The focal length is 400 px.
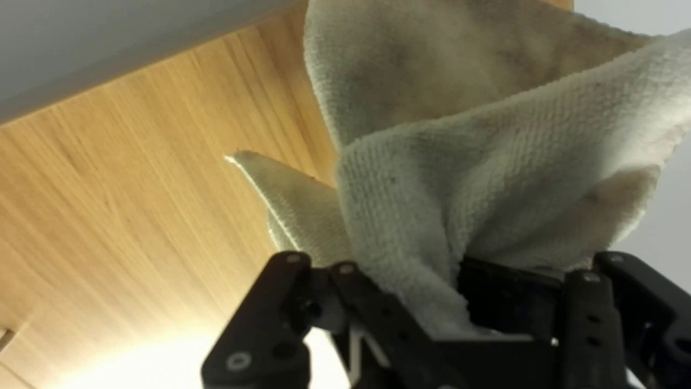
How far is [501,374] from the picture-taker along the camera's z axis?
0.08 metres

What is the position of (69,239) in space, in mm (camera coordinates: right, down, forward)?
(-182, 28, 261)

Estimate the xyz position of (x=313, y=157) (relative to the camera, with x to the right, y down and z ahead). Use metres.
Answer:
(-0.018, -0.021, 0.217)

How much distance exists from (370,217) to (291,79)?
9.8 centimetres

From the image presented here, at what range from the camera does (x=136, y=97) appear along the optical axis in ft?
0.67

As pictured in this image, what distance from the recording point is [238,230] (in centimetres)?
25.1

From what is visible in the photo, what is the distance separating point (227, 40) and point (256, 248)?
5.15 inches

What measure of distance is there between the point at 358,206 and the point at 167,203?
0.16 m

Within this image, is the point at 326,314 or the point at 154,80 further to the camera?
the point at 154,80

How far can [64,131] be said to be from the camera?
0.22 meters

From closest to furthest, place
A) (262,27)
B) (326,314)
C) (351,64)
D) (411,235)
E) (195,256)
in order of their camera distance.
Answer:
(326,314)
(411,235)
(351,64)
(262,27)
(195,256)

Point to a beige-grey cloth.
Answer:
(410,183)

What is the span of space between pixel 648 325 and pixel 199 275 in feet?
0.83

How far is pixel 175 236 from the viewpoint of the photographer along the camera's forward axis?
0.842 feet

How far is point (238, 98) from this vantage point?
7.88 inches

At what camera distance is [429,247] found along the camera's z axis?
0.13 meters

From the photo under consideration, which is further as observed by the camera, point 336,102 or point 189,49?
point 189,49

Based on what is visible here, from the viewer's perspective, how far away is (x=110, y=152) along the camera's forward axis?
22.4 cm
